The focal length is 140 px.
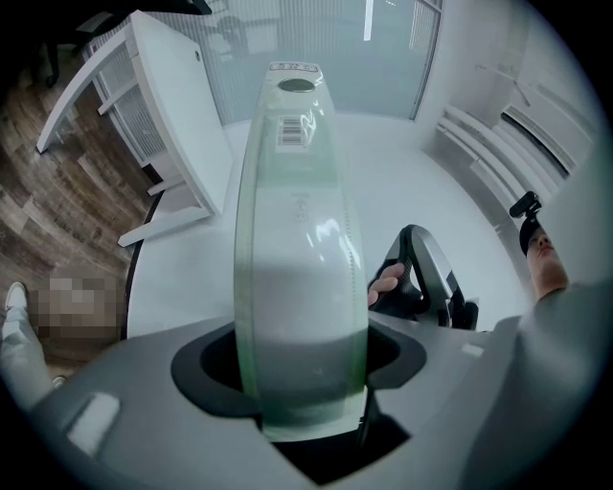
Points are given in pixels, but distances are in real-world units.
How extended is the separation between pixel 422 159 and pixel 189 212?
6.440 ft

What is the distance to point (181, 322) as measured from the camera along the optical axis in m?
0.467

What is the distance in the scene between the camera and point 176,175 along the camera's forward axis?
459 millimetres

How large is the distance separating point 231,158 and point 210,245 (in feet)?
2.190

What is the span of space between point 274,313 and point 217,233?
72.9cm

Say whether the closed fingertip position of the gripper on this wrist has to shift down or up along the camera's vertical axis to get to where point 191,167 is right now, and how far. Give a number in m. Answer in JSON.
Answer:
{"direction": "up", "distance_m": 0.313}

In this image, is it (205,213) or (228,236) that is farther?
(228,236)

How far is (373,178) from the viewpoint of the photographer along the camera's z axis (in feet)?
3.031

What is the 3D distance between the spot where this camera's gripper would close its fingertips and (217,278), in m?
0.613

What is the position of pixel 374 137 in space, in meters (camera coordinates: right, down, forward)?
(0.627, -0.958, 1.048)

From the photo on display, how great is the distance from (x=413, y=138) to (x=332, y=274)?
72.48 inches

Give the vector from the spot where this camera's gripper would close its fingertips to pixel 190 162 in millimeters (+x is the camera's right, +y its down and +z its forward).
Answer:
(-393, -328, 260)

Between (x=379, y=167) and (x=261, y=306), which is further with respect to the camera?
(x=379, y=167)

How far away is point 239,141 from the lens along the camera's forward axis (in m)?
0.853

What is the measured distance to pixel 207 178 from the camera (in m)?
0.490

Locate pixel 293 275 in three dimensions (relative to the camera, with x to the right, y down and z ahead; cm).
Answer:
(-0.6, 1.7, 7.7)

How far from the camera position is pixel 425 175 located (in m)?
0.988

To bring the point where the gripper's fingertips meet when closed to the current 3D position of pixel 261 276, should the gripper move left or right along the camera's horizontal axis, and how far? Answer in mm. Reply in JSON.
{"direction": "left", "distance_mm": 32}

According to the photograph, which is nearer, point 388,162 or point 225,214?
point 225,214

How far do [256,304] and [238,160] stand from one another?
1.201m

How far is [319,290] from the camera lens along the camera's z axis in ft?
0.252

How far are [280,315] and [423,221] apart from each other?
1.063 m

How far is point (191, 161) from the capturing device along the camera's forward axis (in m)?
0.375

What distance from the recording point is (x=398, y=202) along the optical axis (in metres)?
0.824

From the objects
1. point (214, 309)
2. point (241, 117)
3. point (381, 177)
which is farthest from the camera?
point (381, 177)

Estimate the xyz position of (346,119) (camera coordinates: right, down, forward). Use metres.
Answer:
(0.316, -0.961, 0.883)

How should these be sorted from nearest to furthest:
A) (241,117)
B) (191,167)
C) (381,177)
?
(191,167)
(241,117)
(381,177)
